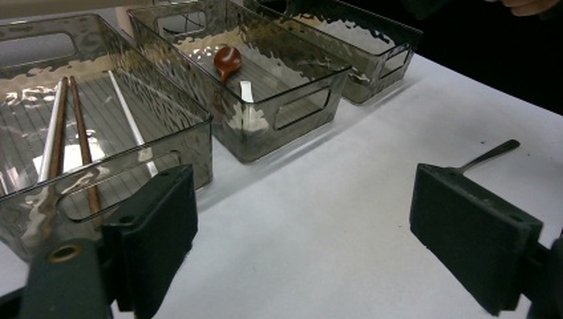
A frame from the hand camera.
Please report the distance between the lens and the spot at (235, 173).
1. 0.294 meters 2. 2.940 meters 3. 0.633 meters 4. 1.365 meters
1
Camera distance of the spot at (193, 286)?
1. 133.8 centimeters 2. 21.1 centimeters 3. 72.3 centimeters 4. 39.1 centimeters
2
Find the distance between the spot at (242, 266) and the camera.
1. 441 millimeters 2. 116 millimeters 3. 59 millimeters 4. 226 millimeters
4
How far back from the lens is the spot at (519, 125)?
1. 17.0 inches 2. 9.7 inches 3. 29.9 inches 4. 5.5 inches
1
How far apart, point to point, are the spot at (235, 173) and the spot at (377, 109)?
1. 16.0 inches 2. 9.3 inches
2
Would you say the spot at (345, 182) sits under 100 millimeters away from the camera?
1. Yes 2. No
2
